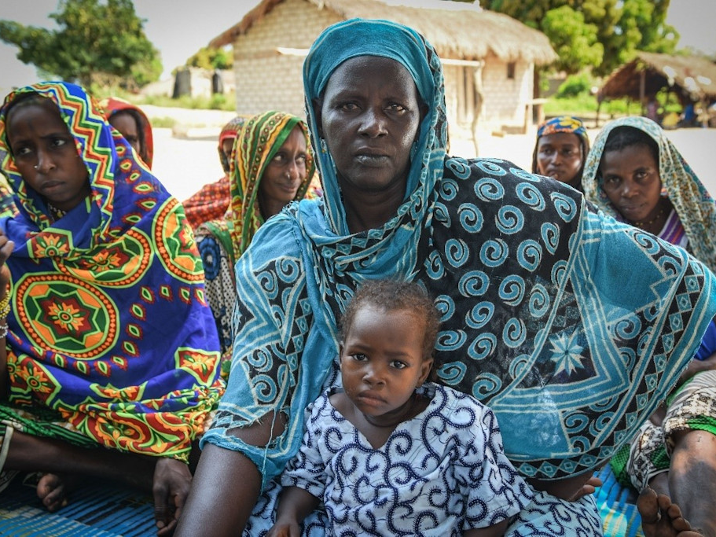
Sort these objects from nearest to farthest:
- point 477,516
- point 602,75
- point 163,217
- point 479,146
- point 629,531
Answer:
1. point 477,516
2. point 629,531
3. point 163,217
4. point 479,146
5. point 602,75

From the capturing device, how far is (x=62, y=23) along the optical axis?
62.3ft

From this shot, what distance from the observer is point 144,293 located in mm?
3068

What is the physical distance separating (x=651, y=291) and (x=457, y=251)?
55 centimetres

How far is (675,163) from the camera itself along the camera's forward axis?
328 cm

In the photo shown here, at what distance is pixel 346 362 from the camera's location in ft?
5.87

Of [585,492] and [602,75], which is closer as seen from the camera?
[585,492]

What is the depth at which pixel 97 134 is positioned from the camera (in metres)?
3.01

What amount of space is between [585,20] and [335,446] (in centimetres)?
2581

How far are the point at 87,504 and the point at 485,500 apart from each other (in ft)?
6.36

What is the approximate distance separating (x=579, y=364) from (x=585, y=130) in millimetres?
3703

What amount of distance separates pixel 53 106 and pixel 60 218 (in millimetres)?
502

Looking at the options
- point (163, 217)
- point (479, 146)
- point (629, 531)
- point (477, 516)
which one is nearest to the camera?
point (477, 516)

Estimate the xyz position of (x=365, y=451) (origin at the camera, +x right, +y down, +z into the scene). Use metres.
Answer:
(0.02, 0.49, 1.79)

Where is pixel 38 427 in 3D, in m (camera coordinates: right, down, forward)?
(-1.38, 0.69, 2.88)

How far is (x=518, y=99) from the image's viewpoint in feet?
64.2

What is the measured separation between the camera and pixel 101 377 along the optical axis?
3.01 m

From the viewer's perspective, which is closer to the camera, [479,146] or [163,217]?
[163,217]

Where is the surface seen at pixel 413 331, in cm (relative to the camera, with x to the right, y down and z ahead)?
(14, 17, 177)

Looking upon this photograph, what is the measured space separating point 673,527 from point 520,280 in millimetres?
786

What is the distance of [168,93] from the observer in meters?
23.4

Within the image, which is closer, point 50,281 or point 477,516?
point 477,516

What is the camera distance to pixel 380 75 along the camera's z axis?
1.92 meters
